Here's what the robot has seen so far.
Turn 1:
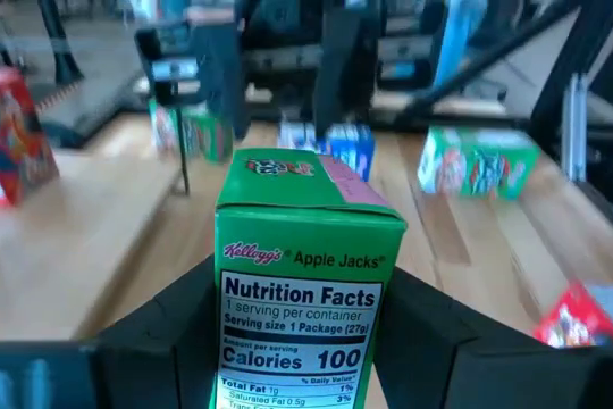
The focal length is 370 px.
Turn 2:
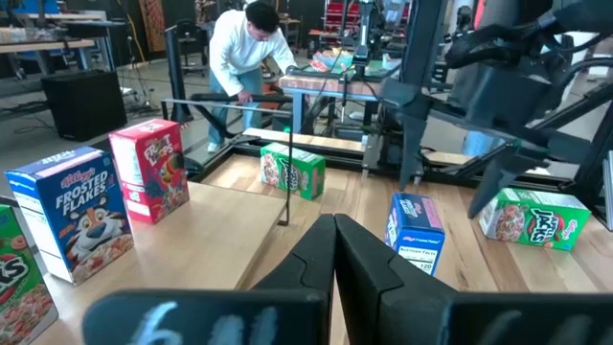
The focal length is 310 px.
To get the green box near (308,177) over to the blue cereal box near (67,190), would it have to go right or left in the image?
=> left
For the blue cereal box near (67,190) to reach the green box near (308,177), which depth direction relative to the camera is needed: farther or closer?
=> farther
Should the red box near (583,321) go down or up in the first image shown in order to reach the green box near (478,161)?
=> up
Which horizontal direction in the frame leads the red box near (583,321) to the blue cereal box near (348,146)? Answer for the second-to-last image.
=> left
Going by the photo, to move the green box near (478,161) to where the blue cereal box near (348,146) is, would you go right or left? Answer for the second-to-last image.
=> left
